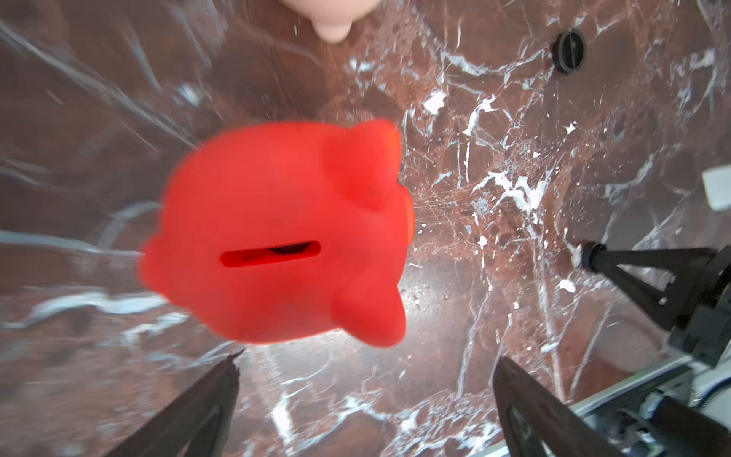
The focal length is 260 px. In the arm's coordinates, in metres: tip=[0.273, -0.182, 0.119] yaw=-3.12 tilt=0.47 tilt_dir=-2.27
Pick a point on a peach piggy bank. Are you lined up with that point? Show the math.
Peach piggy bank: pixel (333, 15)
Going straight down, the gripper lands at: (318, 280)
Offset right in the picture ≈ 0.005 m
Offset up in the picture ≈ 0.155 m
Picture right, in the arm's axes = (cos(yaw), sin(yaw)) = (cos(-3.12), sin(-3.12)) = (-1.000, -0.022)
Picture up, in the arm's axes = (-sin(yaw), cos(yaw)) = (0.022, -1.000)
Move = offset right · picture right + offset up · picture up = 0.005 · (-1.000, -0.022) + 0.155 · (0.022, -1.000) = (-0.002, -0.155) m
New position = tip + move = (0.273, -0.182) + (-0.002, -0.155) = (0.271, -0.337) m
Distance to move = √((-0.002)² + (-0.155)²) = 0.155 m
Lined up (within 0.02 m)? 0.155 ≥ 0.02, so no
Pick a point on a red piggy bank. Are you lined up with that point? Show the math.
Red piggy bank: pixel (285, 270)
Going straight down, the gripper lands at: (318, 280)
Offset right in the picture ≈ -0.026 m
Offset up in the picture ≈ 0.037 m
Picture right, in the arm's axes = (cos(yaw), sin(yaw)) = (cos(-3.12), sin(-3.12)) = (-1.000, -0.022)
Picture up, in the arm's axes = (-sin(yaw), cos(yaw)) = (0.022, -1.000)
Move = offset right · picture right + offset up · picture up = -0.026 · (-1.000, -0.022) + 0.037 · (0.022, -1.000) = (0.027, -0.036) m
New position = tip + move = (0.273, -0.182) + (0.027, -0.036) = (0.300, -0.218) m
Distance to move = √(0.027² + (-0.036)²) = 0.045 m
Lined up (within 0.02 m)? 0.045 ≥ 0.02, so no
